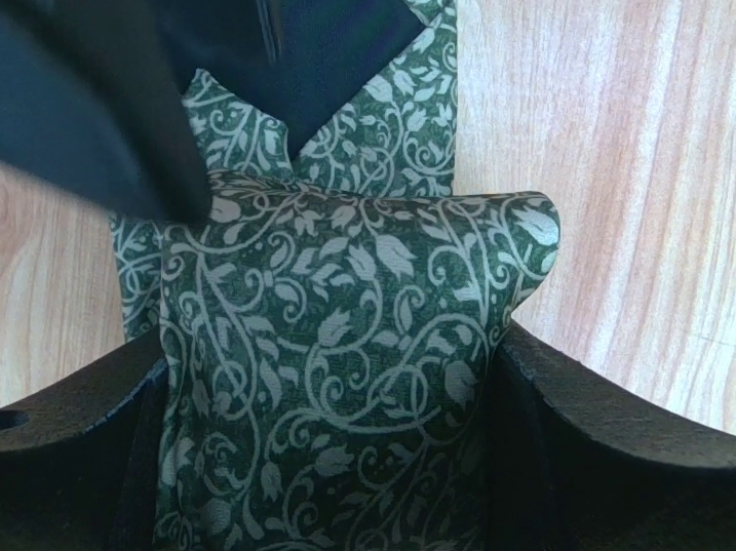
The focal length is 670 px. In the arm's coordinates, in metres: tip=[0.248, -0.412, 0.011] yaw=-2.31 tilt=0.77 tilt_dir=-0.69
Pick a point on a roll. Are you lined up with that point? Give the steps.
Roll: at (343, 330)
Going straight down, the gripper lands at: (341, 297)
Offset right in the picture ≈ 0.002 m
Offset up in the picture ≈ 0.006 m (as if seen from straight overhead; perspective puts the point's pixel below the landing spot)
Picture right, in the arm's axes = (cos(yaw), sin(yaw)) = (cos(-2.31), sin(-2.31)) = (-0.674, -0.739)
Picture up, in the arm's axes = (-sin(yaw), cos(yaw)) = (0.739, -0.674)
Move = offset right · picture right + offset up · picture up = 0.002 · (-0.674, -0.739) + 0.006 · (0.739, -0.674) = (0.003, -0.006) m
New position = tip + move = (0.248, -0.412) + (0.003, -0.006) = (0.251, -0.418) m
Distance to move = √(0.003² + (-0.006)²) = 0.007 m
Lined up (within 0.02 m)? 0.007 < 0.02, so yes
